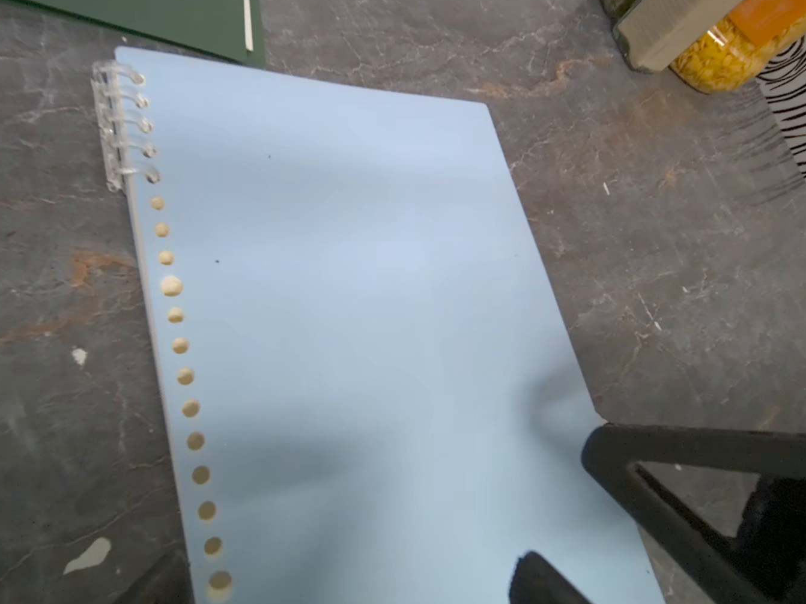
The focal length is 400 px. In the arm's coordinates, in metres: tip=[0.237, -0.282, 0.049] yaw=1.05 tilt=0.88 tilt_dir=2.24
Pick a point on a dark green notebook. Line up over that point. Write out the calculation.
Dark green notebook: at (187, 8)
Spot straight below the gripper: (302, 542)
Offset right in the image ≈ -0.059 m
Offset up in the image ≈ 0.198 m
Image right, in the arm's axes = (cos(yaw), sin(yaw)) = (cos(1.05), sin(1.05)) = (0.498, 0.867)
Image up, in the arm's axes = (-sin(yaw), cos(yaw)) = (-0.867, 0.498)
Move = offset right × image right + offset up × image up = -0.059 × (0.498, 0.867) + 0.198 × (-0.867, 0.498) = (-0.201, 0.047) m
New position = tip + move = (0.237, -0.282) + (-0.201, 0.047) = (0.036, -0.235) m
Distance to move = √((-0.201)² + 0.047²) = 0.206 m
Lined up already (within 0.02 m)? 0.206 ≥ 0.02, so no
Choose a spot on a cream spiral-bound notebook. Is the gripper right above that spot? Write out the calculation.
Cream spiral-bound notebook: at (383, 418)
Spot straight below the gripper: (302, 542)
Offset right in the image ≈ 0.030 m
Offset up in the image ≈ 0.039 m
Image right, in the arm's axes = (cos(yaw), sin(yaw)) = (cos(1.05), sin(1.05)) = (0.498, 0.867)
Image up, in the arm's axes = (-sin(yaw), cos(yaw)) = (-0.867, 0.498)
Move = offset right × image right + offset up × image up = 0.030 × (0.498, 0.867) + 0.039 × (-0.867, 0.498) = (-0.019, 0.045) m
New position = tip + move = (0.237, -0.282) + (-0.019, 0.045) = (0.218, -0.237) m
Distance to move = √((-0.019)² + 0.045²) = 0.049 m
Lined up (within 0.02 m)? 0.049 ≥ 0.02, so no
